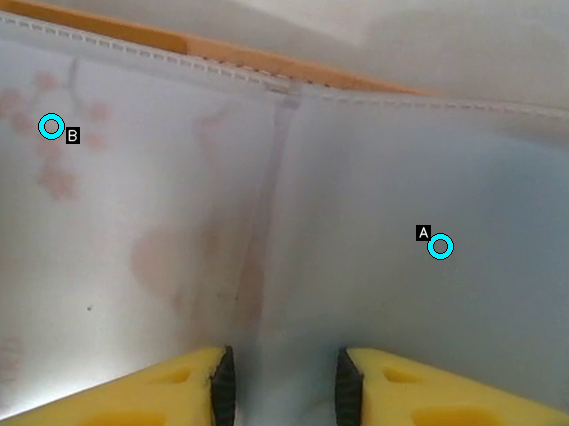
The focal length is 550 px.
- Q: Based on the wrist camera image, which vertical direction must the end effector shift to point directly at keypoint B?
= up
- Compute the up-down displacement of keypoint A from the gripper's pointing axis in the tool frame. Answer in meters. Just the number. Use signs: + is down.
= -0.028
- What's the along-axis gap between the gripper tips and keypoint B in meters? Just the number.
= 0.018
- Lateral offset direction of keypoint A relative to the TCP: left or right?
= right
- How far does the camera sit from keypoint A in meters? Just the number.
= 0.078
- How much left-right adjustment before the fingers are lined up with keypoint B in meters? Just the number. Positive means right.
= -0.041
